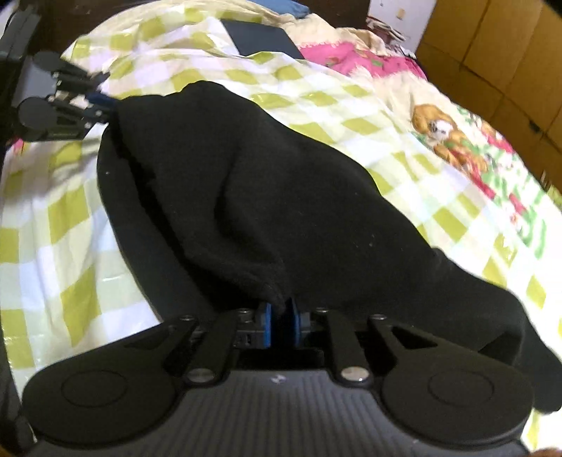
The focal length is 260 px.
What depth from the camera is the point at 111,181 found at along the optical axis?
0.649ft

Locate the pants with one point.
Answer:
[281, 175]

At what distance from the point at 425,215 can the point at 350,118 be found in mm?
215

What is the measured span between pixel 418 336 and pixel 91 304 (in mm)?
197

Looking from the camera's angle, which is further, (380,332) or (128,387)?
(380,332)

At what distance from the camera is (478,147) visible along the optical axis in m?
0.59

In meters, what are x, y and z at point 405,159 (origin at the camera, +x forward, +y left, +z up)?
(0.343, -0.196, 0.110)

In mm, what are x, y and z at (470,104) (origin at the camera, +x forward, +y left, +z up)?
(1459, -1586, 1036)

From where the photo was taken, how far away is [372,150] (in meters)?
0.34

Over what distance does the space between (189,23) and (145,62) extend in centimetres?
18.7

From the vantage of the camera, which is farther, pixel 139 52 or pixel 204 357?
pixel 139 52

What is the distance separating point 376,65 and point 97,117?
3.126ft

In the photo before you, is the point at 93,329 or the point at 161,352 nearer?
the point at 161,352

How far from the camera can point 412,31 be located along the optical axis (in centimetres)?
146.1

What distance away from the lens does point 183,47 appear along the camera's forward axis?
0.45 m

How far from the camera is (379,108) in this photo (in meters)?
0.45

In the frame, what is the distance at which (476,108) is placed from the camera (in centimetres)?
142.3

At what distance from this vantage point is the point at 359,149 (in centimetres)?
33.9
